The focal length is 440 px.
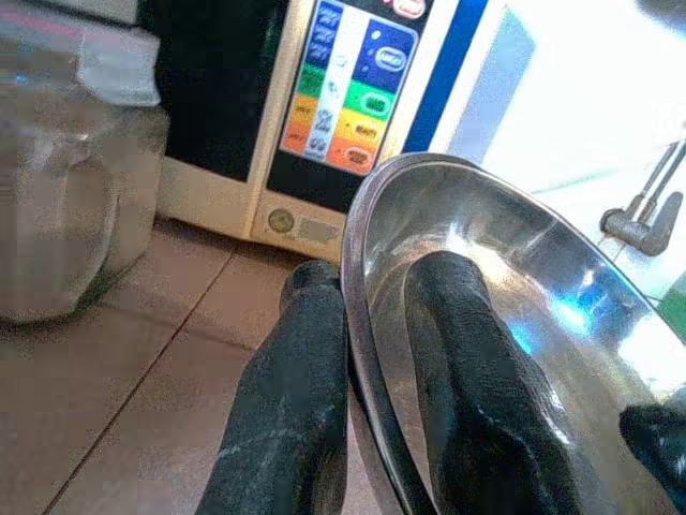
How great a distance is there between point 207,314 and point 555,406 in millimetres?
239

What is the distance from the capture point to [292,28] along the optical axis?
0.273 meters

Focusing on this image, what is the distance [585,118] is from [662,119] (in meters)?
0.083

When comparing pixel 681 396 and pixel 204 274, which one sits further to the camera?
pixel 204 274

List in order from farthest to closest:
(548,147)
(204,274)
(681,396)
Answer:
(548,147) → (204,274) → (681,396)

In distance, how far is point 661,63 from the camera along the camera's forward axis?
43.0 centimetres

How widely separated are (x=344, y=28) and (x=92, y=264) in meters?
0.206

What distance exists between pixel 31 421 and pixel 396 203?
171mm

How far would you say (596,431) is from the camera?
0.161 metres

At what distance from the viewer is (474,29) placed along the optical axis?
276 mm

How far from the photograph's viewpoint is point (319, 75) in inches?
11.19

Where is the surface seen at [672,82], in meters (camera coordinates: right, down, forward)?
(0.337, -0.180, 0.437)

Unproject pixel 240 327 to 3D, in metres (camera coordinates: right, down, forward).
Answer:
(-0.066, 0.044, 0.268)

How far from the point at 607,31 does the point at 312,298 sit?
1.601ft

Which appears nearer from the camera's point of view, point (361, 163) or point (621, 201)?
point (361, 163)

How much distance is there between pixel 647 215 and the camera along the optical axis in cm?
44.1

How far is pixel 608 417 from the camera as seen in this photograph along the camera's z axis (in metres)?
0.169

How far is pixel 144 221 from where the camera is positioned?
0.857 ft

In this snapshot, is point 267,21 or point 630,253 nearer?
point 267,21

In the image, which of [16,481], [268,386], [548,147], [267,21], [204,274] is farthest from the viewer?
[548,147]

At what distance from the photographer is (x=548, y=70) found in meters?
0.434

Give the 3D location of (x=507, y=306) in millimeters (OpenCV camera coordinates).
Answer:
(73, 22, 193)

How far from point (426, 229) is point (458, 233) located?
0.078ft
